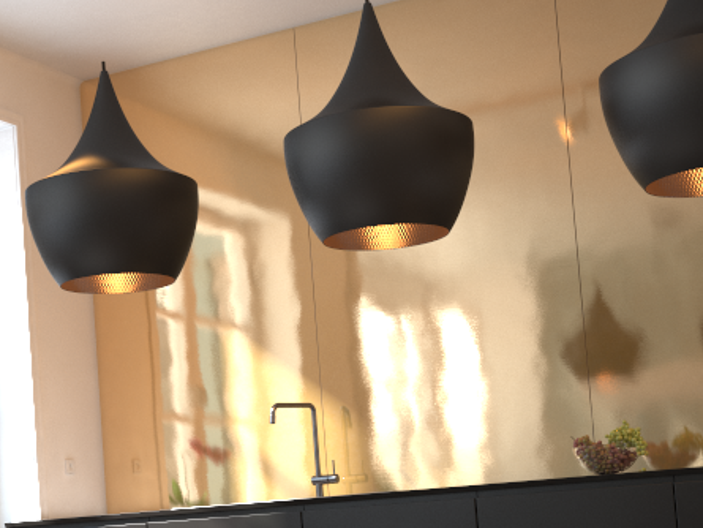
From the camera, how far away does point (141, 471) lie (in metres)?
5.81

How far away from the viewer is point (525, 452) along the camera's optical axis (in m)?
5.11

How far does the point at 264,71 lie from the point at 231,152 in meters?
0.35

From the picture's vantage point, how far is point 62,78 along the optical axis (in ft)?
19.9

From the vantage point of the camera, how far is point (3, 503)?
5.51m

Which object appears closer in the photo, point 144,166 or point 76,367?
point 144,166

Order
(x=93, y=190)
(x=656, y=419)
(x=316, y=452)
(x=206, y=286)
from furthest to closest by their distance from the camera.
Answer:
(x=206, y=286)
(x=316, y=452)
(x=656, y=419)
(x=93, y=190)

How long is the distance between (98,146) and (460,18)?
247cm

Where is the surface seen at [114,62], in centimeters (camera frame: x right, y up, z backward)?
(-100, 84, -598)

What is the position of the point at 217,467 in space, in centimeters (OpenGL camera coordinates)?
(-55, -83, -566)

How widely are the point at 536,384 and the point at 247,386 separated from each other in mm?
1215

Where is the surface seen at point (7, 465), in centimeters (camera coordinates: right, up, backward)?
(-139, -81, -553)

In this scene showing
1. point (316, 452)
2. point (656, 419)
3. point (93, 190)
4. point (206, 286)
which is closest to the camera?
point (93, 190)

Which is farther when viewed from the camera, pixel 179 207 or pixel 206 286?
pixel 206 286

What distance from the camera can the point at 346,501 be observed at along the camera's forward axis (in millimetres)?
4643

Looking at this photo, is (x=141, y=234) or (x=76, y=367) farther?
(x=76, y=367)

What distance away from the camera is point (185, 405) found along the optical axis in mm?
5757

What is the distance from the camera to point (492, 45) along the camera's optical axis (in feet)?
17.6

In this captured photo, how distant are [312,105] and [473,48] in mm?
694

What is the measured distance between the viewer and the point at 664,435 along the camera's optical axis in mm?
4905

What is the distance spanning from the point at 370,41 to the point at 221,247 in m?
2.79

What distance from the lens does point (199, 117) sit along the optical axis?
590 cm

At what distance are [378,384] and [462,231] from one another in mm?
666
